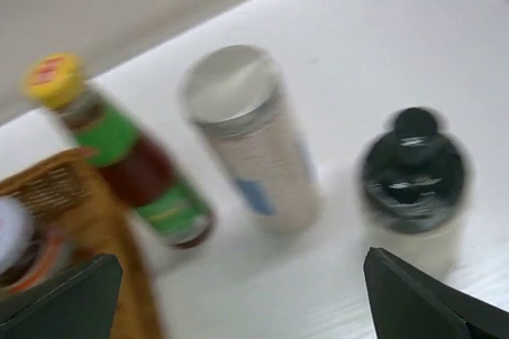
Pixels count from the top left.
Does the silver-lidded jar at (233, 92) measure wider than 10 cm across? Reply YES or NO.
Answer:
NO.
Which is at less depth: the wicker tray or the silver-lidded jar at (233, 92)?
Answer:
silver-lidded jar
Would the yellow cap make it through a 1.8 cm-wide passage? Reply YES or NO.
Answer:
NO.
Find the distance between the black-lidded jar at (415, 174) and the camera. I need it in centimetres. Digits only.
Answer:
22.3
